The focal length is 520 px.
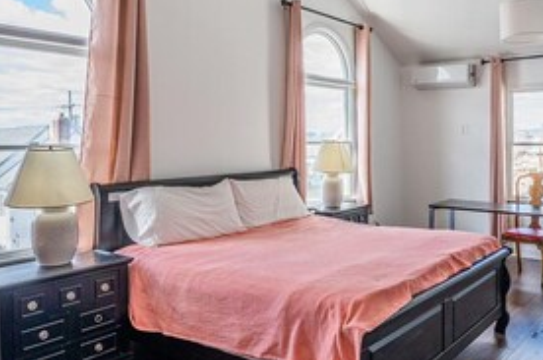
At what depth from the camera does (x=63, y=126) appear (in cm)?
354

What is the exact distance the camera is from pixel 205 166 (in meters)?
4.21

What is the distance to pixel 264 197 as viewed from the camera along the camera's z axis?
13.7 feet

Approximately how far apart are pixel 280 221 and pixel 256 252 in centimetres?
105

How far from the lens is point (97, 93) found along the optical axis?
3440mm

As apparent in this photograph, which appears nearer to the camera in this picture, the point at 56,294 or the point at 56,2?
the point at 56,294

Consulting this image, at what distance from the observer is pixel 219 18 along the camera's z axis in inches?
166

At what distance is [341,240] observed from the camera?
3411 millimetres

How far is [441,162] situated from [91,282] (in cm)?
443

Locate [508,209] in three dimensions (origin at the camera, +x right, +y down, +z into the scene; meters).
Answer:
(2.26, 0.28, 4.72)

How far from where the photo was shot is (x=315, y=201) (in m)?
5.40

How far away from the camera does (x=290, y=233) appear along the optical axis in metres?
3.79

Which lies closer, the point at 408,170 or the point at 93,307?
the point at 93,307

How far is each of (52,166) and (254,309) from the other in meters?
1.32

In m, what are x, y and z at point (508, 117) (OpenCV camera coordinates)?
(2.69, -0.71, 5.58)

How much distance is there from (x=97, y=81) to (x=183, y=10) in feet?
3.09

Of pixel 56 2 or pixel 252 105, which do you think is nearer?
pixel 56 2

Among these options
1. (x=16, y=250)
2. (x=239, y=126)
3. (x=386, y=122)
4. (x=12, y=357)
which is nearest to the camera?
(x=12, y=357)

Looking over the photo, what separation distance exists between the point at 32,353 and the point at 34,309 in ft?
0.69

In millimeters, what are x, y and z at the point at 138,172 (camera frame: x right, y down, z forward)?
(-864, -65, 3687)

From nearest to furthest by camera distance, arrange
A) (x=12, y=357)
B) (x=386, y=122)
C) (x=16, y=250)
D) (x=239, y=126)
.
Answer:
(x=12, y=357)
(x=16, y=250)
(x=239, y=126)
(x=386, y=122)

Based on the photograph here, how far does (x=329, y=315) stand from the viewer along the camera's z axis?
7.33ft

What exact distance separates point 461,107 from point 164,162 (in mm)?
3674
